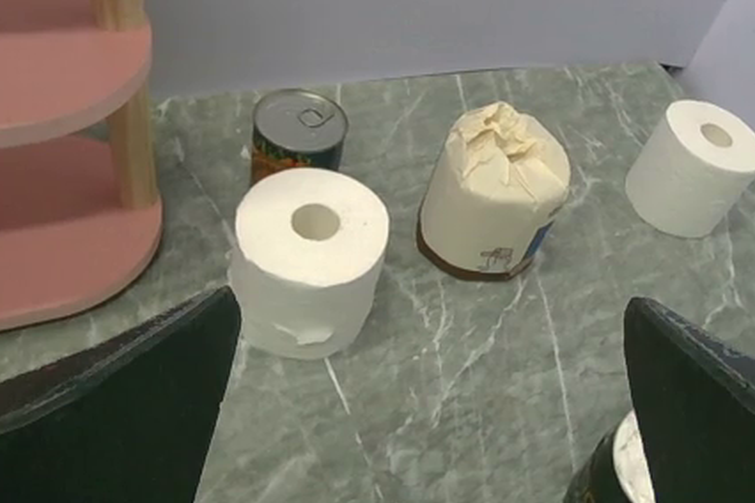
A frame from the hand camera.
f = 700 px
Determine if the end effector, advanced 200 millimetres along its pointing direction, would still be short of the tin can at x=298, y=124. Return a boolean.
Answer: true
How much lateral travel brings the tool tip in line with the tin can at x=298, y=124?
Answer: 122 millimetres to the left
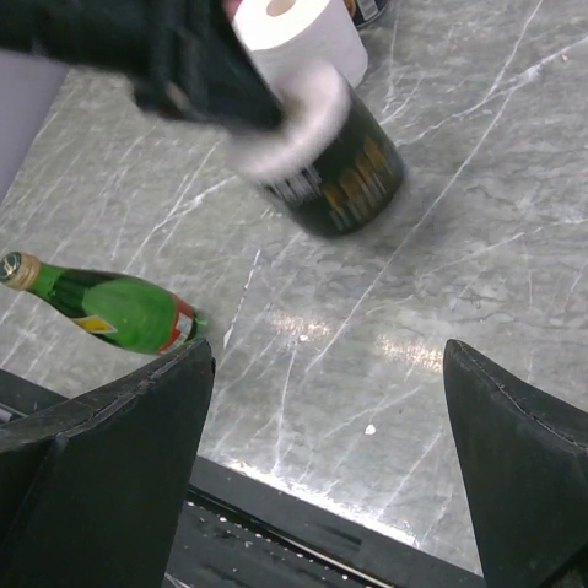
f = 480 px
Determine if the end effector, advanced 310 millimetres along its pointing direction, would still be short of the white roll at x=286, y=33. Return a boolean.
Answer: true
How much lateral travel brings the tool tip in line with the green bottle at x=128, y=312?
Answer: 187 millimetres to the left
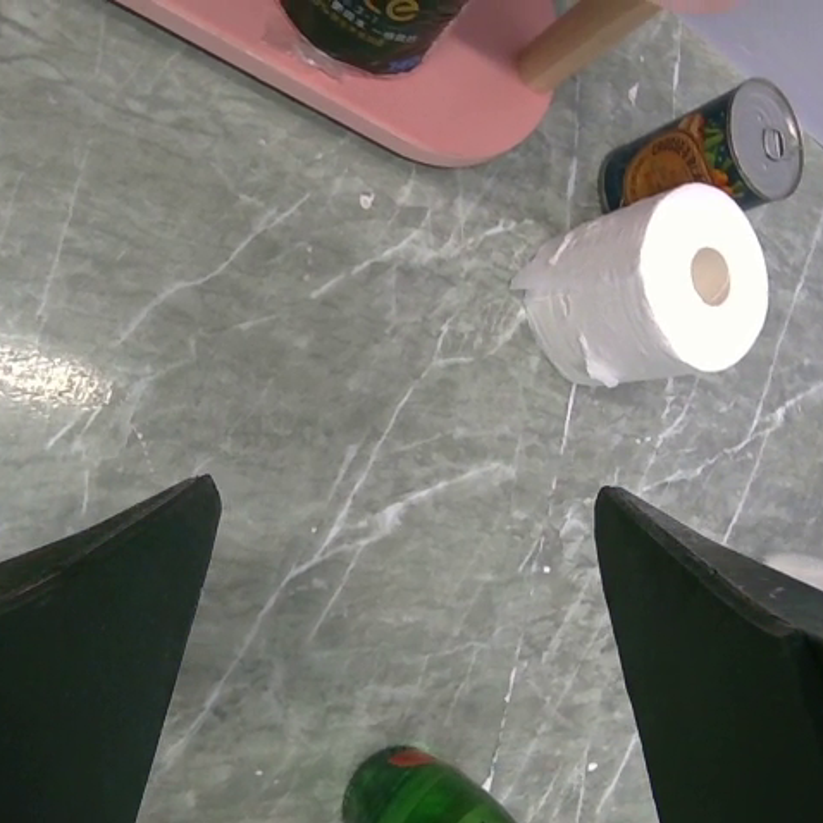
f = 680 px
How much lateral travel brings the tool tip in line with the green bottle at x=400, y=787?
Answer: 9 millimetres to the left
